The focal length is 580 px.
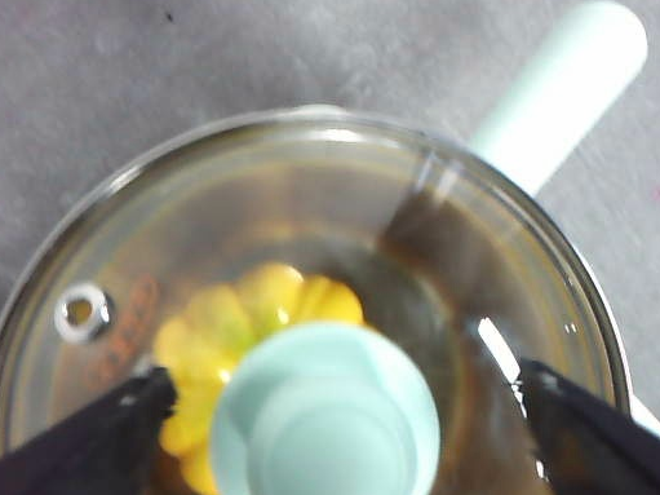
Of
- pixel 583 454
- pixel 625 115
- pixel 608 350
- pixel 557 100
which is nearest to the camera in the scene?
pixel 583 454

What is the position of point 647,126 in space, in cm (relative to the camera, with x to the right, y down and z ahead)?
(16.8, -6.4, 30.7)

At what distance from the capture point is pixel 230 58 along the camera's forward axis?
0.975 ft

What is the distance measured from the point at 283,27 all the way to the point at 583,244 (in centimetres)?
19.0

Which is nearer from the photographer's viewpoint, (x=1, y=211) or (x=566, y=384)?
(x=566, y=384)

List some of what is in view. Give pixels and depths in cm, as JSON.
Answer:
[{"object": "pumpkin", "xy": [234, 345], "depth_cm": 15.1}]

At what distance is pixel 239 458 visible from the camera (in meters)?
0.119

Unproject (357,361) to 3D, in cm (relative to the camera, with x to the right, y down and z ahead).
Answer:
(0.5, 2.2, 11.5)

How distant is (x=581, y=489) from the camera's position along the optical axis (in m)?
0.096

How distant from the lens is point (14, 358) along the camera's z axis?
0.471ft

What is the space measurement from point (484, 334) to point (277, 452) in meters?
0.076

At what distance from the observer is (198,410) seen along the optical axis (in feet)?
0.494

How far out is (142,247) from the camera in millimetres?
148

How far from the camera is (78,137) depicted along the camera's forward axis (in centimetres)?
28.8

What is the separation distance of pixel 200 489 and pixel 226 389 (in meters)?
0.045

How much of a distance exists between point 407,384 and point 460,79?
22.4cm

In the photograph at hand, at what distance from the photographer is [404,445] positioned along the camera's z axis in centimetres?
10.6

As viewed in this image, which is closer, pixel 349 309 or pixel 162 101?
pixel 349 309
